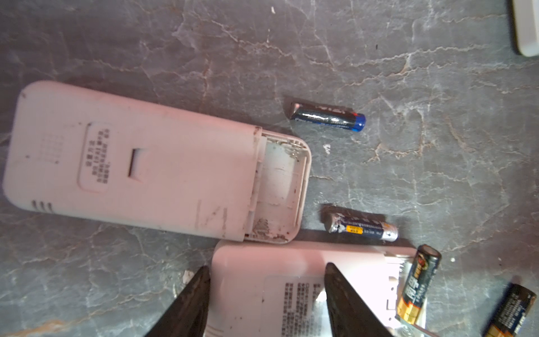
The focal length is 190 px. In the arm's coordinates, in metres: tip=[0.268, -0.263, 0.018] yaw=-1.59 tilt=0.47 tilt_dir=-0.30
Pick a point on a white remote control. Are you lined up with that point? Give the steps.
White remote control: pixel (277, 271)
Spot straight below the gripper: (265, 277)
Error right in the image ~ 0.005 m
Error up in the image ~ 0.003 m
Image right, in the arm's axes = (cos(yaw), sin(yaw)) = (cos(-1.59), sin(-1.59)) = (-0.019, -1.000)
Image up, in the arm's axes = (-sin(yaw), cos(yaw)) = (1.000, -0.019)
Move = error right * image right + error up * image up = 0.005 * (-0.019, -1.000) + 0.003 * (1.000, -0.019) = (0.003, -0.005) m
New position = tip + move = (0.268, -0.263) + (0.003, -0.005) = (0.271, -0.268) m
Length of the move = sqrt(0.003**2 + (-0.005)**2) = 0.006 m
Lined up (within 0.02 m)? 0.006 < 0.02, so yes
